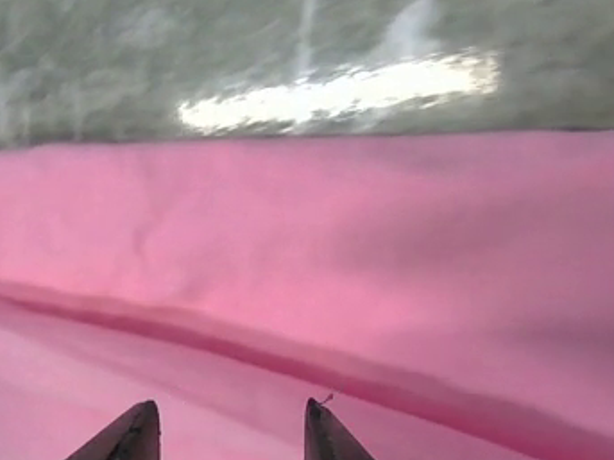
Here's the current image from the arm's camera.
Please report the distance between the fingertips and the pink cloth at (x=555, y=326). (Unit: m) No need to be exact. 0.08
